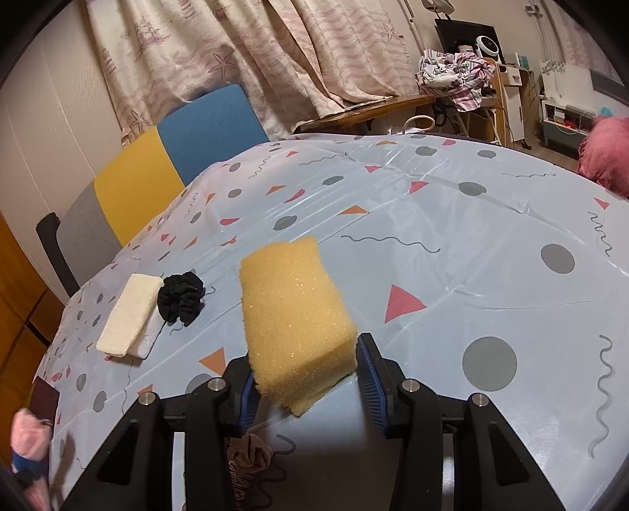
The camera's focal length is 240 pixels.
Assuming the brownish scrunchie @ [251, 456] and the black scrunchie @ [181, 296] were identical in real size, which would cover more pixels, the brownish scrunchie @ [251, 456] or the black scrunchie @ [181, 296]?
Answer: the brownish scrunchie
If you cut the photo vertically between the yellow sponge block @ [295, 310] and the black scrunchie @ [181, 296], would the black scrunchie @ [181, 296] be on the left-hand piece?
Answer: yes
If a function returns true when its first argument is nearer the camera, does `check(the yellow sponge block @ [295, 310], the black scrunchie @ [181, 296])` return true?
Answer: yes
